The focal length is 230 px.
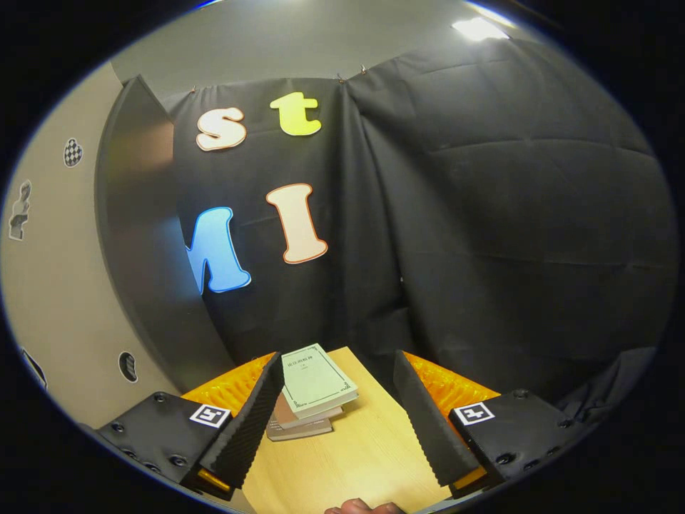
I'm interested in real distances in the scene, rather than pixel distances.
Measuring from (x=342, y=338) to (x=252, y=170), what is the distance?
2.671ft

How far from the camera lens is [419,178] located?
0.655 metres

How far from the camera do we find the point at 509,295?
488mm

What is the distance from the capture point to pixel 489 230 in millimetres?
516

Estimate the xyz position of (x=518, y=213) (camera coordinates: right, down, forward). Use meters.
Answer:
(0.444, -0.129, 0.442)

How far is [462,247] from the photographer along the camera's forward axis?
0.585 metres

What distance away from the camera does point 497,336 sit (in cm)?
51.7

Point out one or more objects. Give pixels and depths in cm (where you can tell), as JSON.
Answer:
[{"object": "ceiling light", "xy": [477, 28]}, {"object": "black cloth wall", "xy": [486, 235], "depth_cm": 52.6}, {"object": "light wooden bench", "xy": [343, 457]}]

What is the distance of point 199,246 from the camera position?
61.5cm

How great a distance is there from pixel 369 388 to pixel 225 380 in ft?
1.903

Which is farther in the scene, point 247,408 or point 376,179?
point 376,179

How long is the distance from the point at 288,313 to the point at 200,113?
36.44 inches

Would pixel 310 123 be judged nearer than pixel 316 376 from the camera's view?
No

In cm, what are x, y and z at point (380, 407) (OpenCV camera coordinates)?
(10.1, 43.8, 46.2)

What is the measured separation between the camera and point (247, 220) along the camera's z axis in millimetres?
700

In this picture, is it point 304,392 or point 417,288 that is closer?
point 304,392

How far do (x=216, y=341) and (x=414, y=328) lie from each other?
650mm

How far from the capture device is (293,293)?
0.790 metres
